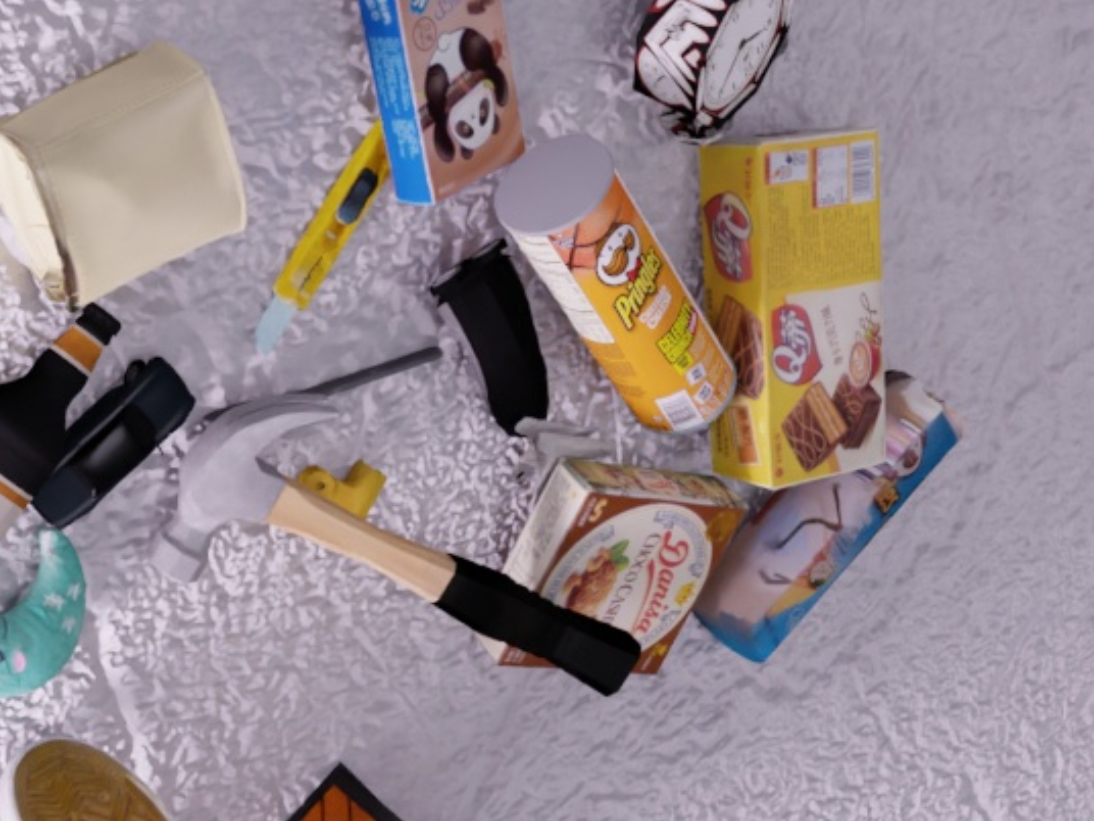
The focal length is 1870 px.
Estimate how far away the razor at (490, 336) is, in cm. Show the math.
Opposite edges: (463, 259), (543, 419)
Real size parallel to the image plane ≈ 11.1 cm
Size in pixels = √((543 − 463)² + (419 − 259)²) = 179 px
Distance from the camera = focal length × real size / size in pixels = 1870 × 11.1 / 179 = 116.0 cm
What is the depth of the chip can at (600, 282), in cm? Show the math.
Opposite edges: (533, 147), (698, 430)
Real size parallel to the image plane ≈ 20.4 cm
Size in pixels = √((698 − 533)² + (430 − 147)²) = 328 px
Distance from the camera = focal length × real size / size in pixels = 1870 × 20.4 / 328 = 116.3 cm
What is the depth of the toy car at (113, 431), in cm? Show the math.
Opposite edges: (39, 515), (180, 374)
Real size parallel to the image plane ≈ 11.2 cm
Size in pixels = √((180 − 39)² + (515 − 374)²) = 199 px
Distance from the camera = focal length × real size / size in pixels = 1870 × 11.2 / 199 = 105.2 cm
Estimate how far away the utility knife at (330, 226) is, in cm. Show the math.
Opposite edges: (384, 139), (256, 350)
Real size parallel to the image plane ≈ 14.6 cm
Size in pixels = √((384 − 256)² + (350 − 139)²) = 247 px
Distance from the camera = focal length × real size / size in pixels = 1870 × 14.6 / 247 = 110.5 cm
